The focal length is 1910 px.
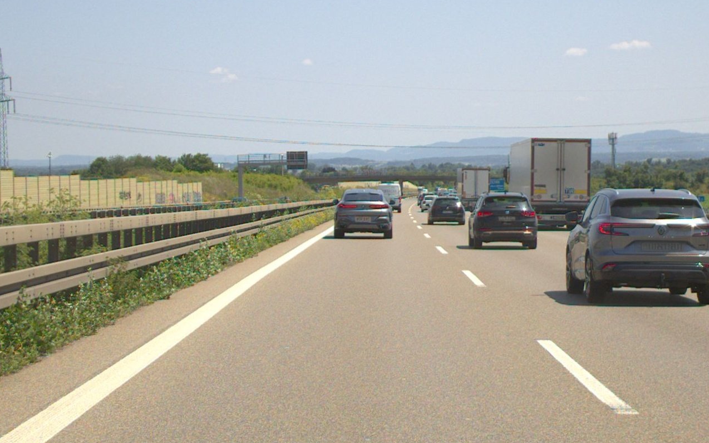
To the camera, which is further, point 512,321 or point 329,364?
point 512,321

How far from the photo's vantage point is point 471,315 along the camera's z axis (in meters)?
23.1

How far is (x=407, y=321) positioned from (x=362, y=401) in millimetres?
8170

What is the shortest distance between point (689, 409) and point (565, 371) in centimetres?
281

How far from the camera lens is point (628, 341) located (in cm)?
1933

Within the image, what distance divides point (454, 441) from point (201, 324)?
9827 mm

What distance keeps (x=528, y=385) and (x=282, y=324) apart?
672cm

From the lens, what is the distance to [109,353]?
17494 millimetres

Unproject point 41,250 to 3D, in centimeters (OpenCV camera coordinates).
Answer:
(-324, 30, 1980)

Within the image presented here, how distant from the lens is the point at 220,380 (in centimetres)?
1515

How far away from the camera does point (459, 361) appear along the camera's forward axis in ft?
55.8

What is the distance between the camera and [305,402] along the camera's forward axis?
13701mm

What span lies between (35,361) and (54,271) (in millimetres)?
3044

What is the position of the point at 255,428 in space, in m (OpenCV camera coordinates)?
(-0.63, 1.31, 12.19)

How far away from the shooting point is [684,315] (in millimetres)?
23434

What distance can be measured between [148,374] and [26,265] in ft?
14.6

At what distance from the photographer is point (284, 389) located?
47.6 feet

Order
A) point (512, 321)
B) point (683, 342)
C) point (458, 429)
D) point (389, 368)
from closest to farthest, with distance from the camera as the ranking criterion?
point (458, 429) → point (389, 368) → point (683, 342) → point (512, 321)

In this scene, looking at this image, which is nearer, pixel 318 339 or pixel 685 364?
pixel 685 364

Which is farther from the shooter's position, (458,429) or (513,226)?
(513,226)

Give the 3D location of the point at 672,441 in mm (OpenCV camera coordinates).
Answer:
(1961, 1347, 11733)

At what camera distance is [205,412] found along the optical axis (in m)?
13.0

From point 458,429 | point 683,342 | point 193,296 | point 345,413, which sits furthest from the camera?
point 193,296
